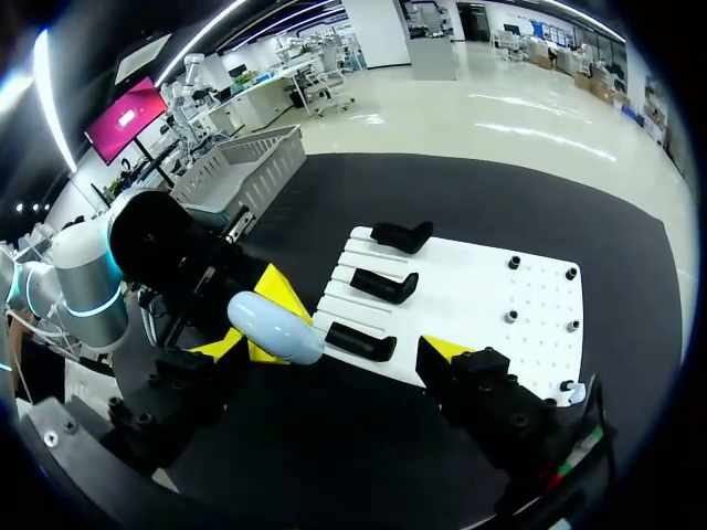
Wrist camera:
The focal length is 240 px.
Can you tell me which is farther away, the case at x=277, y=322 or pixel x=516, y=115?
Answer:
pixel x=516, y=115
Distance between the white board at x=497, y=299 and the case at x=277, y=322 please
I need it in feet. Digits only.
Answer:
0.7
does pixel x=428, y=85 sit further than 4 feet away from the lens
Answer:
yes
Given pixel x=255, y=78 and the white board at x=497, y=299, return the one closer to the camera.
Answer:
white board at x=497, y=299
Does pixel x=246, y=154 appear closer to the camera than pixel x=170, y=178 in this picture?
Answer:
yes
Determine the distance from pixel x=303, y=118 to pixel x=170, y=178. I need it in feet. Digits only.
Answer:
7.1
